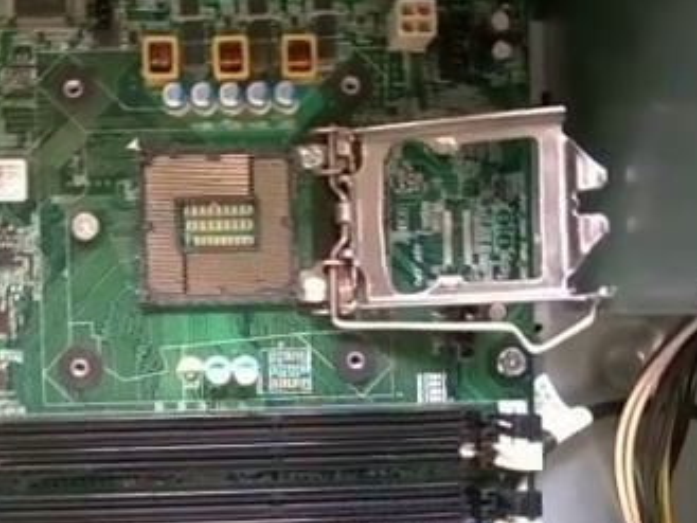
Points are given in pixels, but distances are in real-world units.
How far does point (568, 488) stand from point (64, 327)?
0.497ft

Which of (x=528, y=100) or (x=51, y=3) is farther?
(x=528, y=100)

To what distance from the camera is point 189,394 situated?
221 mm

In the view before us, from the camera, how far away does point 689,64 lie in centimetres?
18.7

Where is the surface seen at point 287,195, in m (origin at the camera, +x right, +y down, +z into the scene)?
(-0.017, -0.017, 0.227)

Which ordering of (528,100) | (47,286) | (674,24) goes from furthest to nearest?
(528,100)
(47,286)
(674,24)

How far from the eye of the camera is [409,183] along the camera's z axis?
0.774 ft

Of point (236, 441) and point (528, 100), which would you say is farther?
point (528, 100)

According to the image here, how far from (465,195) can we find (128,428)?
0.11 m

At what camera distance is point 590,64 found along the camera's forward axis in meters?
0.23

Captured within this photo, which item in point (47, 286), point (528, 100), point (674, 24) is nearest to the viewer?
point (674, 24)

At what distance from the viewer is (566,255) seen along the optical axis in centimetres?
21.5

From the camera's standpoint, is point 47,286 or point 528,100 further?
point 528,100

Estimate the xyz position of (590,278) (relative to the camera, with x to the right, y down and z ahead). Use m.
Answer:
(0.059, 0.005, 0.220)

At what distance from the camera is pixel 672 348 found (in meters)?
0.23

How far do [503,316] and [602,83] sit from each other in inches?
2.45

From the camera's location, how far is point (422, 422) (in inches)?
8.99

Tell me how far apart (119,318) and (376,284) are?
0.07 m

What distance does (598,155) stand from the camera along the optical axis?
224 millimetres

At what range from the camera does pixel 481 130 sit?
223 mm

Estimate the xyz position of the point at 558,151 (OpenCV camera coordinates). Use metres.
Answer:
(0.050, -0.026, 0.218)

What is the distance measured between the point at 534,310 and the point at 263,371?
0.264ft

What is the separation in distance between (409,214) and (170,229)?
0.214ft
